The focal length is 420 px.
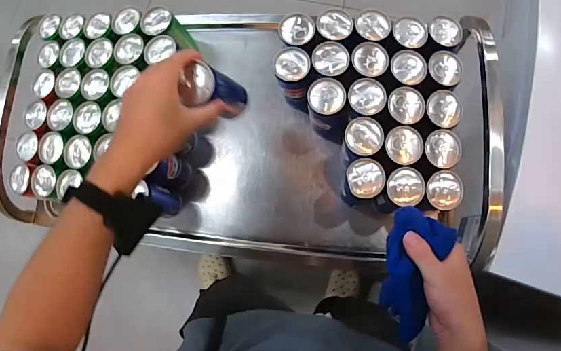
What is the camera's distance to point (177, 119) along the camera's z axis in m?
0.416

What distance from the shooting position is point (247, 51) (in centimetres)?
76.6

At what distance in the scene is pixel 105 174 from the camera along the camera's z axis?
0.380 meters

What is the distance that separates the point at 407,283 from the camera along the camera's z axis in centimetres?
41.9

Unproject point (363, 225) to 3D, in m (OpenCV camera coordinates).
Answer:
(0.140, 0.083, 0.694)

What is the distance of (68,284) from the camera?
0.338 metres

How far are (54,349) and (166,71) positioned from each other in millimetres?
295

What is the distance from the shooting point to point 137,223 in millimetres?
431

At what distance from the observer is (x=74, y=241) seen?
0.347 m

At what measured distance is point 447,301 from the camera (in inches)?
15.78

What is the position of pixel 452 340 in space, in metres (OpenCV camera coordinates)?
(0.186, 0.172, 0.396)

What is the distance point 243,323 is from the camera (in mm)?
586

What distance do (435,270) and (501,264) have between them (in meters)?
0.208

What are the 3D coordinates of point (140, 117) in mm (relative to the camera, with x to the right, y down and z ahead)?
(-136, -57, 392)
